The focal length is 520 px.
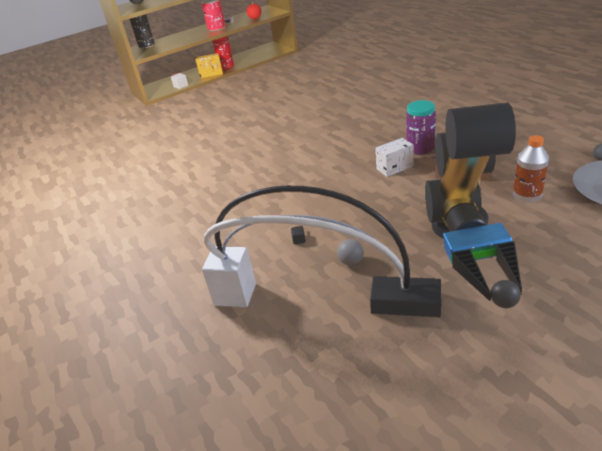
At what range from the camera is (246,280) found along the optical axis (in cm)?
104.7

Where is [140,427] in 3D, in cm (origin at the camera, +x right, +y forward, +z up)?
(-27.0, 86.5, -33.9)

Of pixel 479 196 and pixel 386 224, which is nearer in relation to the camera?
pixel 386 224

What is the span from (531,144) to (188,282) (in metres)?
0.813

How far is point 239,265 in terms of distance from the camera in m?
1.004

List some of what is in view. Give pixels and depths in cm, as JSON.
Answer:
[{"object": "ball", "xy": [350, 252], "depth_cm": 107.8}, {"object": "bottle", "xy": [530, 171], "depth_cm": 115.8}]

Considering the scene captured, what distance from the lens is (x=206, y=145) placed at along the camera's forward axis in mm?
1652

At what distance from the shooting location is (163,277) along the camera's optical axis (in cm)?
116.3

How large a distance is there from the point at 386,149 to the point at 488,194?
278mm

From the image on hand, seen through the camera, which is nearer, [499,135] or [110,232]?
[499,135]

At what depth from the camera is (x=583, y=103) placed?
1.545 meters

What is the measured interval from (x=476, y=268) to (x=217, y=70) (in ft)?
4.998

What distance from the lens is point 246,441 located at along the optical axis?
2.693 ft

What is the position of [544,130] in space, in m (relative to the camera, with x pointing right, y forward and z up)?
(0.680, 1.455, 0.267)

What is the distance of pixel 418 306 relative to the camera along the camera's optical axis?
96.1 cm

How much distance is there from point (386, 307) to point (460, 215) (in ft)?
0.756

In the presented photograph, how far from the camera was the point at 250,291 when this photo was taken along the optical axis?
107.2cm

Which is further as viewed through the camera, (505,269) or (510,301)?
(505,269)
